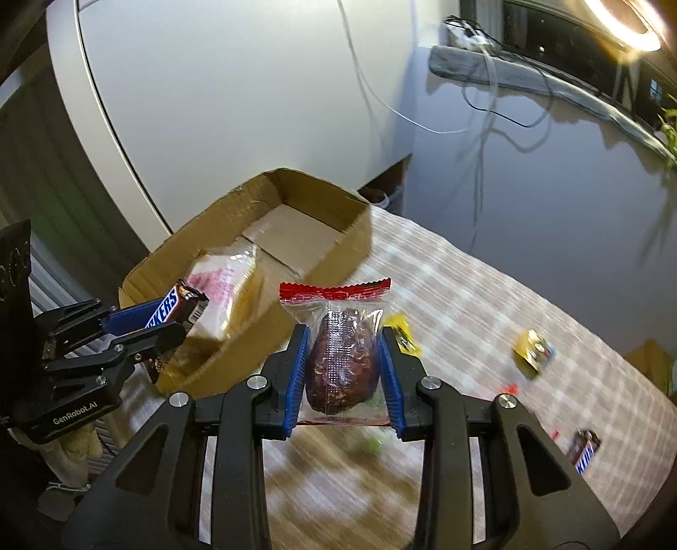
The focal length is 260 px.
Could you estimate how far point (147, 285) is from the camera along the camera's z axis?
9.69 inches

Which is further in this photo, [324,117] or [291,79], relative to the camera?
[324,117]

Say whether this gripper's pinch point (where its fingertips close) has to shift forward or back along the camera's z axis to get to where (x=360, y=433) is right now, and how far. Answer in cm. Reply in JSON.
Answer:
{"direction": "forward", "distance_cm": 4.6}

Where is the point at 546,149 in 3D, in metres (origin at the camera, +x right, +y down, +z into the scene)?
(0.443, -0.254, 0.386)

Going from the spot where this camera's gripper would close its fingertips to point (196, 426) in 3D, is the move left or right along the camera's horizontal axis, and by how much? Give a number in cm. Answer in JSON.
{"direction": "left", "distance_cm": 4.5}

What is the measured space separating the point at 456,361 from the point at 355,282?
5.01 inches

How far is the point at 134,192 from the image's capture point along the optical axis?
0.228 meters

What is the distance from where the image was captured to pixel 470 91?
432 millimetres

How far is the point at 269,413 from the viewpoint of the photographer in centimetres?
6.7

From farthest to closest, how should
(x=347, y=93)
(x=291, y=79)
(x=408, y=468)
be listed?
(x=347, y=93) > (x=291, y=79) > (x=408, y=468)

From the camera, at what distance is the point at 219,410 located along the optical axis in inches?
2.61

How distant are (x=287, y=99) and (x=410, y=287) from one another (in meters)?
0.321

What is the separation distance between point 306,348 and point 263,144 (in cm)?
34.0

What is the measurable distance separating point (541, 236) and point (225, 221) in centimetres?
69.1

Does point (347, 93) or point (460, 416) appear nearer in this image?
point (460, 416)

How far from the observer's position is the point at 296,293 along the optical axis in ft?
0.398

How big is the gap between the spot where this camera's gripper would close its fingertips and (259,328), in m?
0.085

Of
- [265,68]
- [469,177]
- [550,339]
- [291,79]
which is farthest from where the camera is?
[469,177]

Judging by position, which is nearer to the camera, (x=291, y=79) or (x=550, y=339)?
(x=550, y=339)

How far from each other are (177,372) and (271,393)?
201mm

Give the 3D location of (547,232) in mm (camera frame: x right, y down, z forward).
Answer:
(518, -87, 495)

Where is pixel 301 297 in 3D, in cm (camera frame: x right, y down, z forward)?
(-1.8, 1.4, 12.2)

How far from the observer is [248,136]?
319 mm

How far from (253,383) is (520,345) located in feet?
0.744

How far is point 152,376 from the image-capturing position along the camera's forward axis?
13.6 cm

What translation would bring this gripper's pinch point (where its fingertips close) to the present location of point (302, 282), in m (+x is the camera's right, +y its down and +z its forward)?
(-0.031, -0.024, 0.072)

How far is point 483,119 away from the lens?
45.9cm
